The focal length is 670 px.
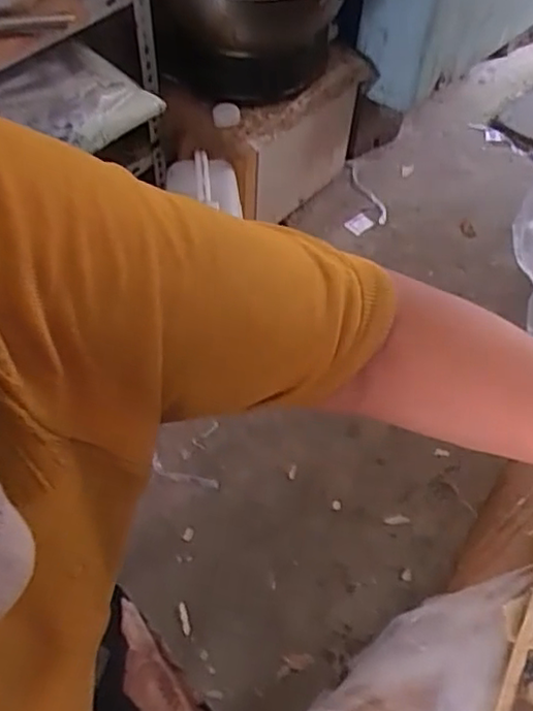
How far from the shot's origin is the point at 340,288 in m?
0.299

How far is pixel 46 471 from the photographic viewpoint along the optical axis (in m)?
0.240

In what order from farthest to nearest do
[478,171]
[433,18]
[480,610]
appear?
[478,171], [433,18], [480,610]

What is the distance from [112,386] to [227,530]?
80.1 cm

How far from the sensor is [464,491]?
1037 millimetres

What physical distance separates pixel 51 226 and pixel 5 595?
114 mm

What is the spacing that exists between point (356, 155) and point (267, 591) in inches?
39.15

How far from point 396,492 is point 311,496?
5.13 inches

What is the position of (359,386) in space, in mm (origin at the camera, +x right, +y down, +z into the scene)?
(48, 16, 348)

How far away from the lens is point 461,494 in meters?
1.034

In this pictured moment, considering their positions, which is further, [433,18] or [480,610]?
[433,18]

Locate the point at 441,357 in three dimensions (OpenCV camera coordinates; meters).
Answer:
(0.085, 0.001, 0.327)

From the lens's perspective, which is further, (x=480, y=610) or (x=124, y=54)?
(x=124, y=54)

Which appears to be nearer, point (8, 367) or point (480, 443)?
point (8, 367)

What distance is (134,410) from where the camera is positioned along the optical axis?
26.2cm

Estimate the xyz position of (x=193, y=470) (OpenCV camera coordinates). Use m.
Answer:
(-0.114, 0.179, 1.055)

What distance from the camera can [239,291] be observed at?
26.4 cm

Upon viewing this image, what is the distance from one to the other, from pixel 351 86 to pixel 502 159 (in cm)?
47.7

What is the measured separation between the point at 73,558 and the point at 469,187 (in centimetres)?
132.9

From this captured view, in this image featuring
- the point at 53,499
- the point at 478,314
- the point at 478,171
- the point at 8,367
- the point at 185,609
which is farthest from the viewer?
the point at 478,171

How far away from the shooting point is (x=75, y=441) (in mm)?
250

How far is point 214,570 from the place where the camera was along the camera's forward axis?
3.217 feet

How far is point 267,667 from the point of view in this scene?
0.912m
